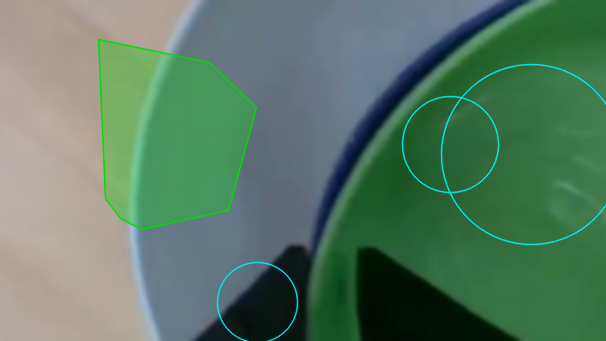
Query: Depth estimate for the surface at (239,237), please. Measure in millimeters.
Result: 162 mm.
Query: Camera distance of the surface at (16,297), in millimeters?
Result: 187 mm.
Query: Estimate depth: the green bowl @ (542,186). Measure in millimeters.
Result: 136 mm.
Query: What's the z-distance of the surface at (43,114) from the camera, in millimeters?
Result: 161 mm.
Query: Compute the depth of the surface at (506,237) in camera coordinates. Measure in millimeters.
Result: 140 mm.
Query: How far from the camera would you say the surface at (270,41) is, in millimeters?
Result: 141 mm.
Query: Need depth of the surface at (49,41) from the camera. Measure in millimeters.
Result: 153 mm.
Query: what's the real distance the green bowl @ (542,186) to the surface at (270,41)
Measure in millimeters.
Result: 83 mm.
